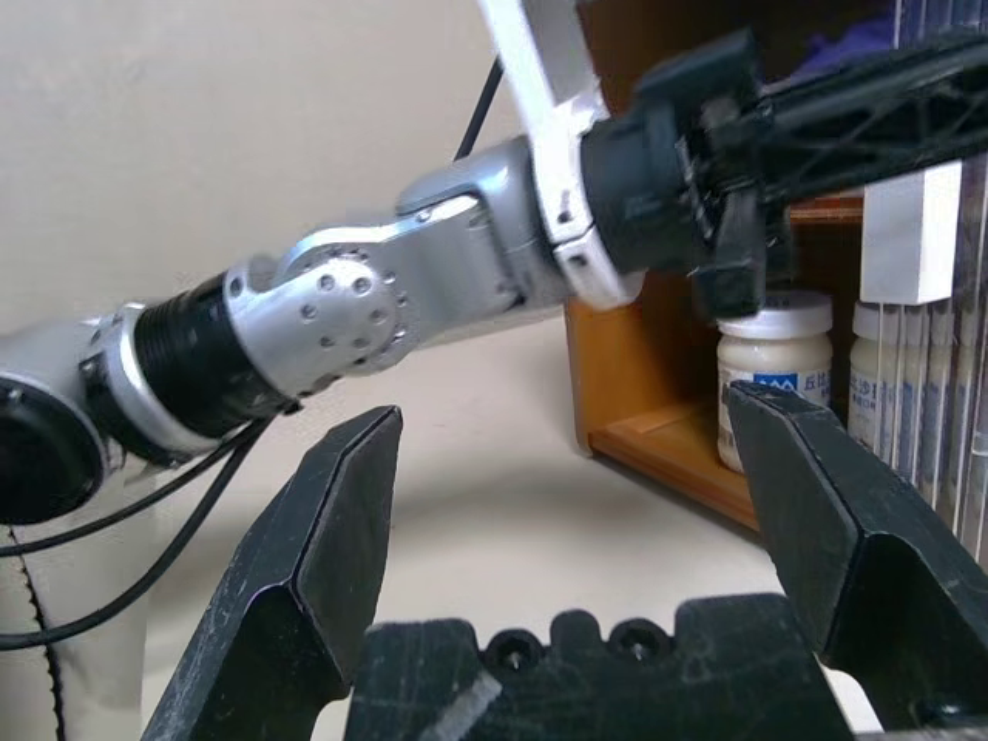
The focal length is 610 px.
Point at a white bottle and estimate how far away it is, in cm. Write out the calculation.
Position in the image: (777, 348)
Edges: (720, 381), (829, 381)
Apparent size = 829 − 720 = 109 px
Actual size ≈ 4.8 cm
Depth = focal length × actual size / apparent size = 610 × 4.8 / 109 = 26.9 cm
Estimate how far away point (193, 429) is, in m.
0.216
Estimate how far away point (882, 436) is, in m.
0.224
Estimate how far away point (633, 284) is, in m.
0.190
